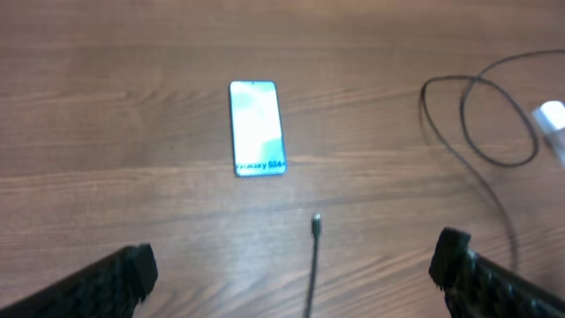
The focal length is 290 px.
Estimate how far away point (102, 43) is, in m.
0.439
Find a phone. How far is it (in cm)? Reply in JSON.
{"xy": [259, 155], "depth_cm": 42.0}
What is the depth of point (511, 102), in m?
0.585
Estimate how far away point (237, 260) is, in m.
0.371
